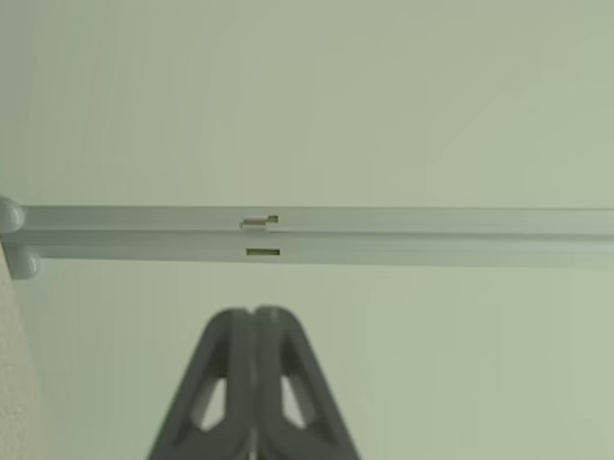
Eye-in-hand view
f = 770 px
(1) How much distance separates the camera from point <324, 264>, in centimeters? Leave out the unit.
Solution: 75.5
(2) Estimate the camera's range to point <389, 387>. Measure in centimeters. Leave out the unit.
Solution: 84.8
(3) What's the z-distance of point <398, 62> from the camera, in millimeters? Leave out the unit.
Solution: 646
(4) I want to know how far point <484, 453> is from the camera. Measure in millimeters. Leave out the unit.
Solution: 897
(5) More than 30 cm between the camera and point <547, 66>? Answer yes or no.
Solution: Yes
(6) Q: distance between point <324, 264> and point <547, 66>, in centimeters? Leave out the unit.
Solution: 26.4
